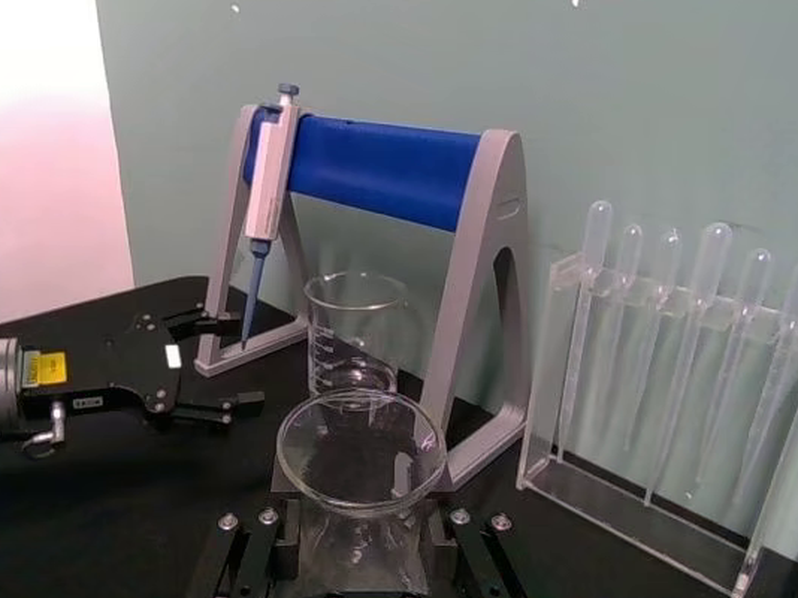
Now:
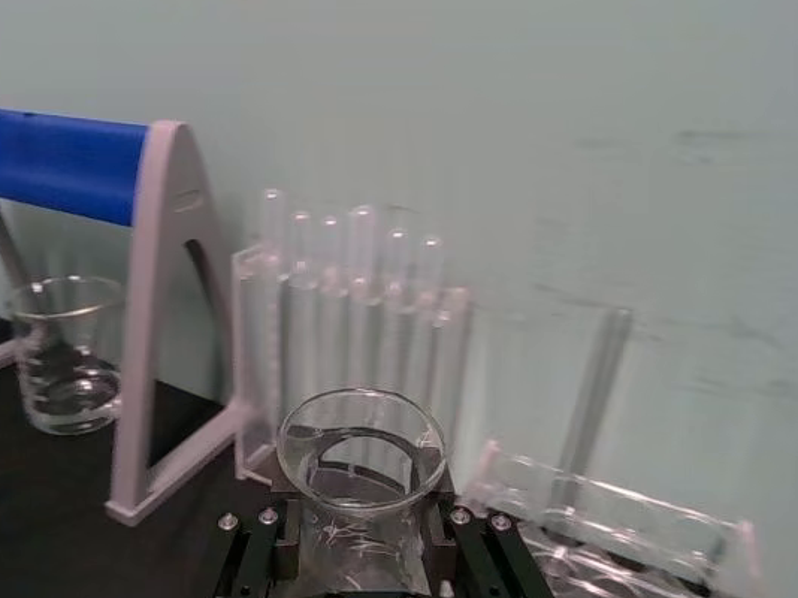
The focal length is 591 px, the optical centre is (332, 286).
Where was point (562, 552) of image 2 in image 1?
out of view
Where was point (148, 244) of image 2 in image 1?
[471, 249]
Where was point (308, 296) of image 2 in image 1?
[615, 313]
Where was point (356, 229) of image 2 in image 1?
[707, 248]
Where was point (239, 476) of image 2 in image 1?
[519, 485]
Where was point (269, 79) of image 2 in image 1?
[596, 88]
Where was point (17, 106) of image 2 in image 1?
[314, 114]
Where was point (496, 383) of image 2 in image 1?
out of view
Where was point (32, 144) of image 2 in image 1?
[352, 149]
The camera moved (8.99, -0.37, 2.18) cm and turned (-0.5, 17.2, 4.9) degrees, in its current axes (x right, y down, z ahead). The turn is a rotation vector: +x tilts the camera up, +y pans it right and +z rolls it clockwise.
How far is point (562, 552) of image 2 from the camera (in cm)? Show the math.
In image 1: out of view, so can't triangulate
Estimated depth ≈ 37.8 cm
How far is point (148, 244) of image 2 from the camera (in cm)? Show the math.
In image 1: (471, 249)
Lens distortion: small
Corrected for the turn = (471, 249) rotated by (0.5, -17.2, -4.9) degrees = (287, 241)
Shift in x = 287 - 148 = 139 px
Pixels from centre = 287 - 332 = -45 px
Depth = (focal length · move right - pixels from centre · move ahead) / shift = (591 · 8.99 - (-45) · 2.18) / 139 = (5313.09 - (-98.1)) / 139 = 5411.19 / 139 = 38.9 cm
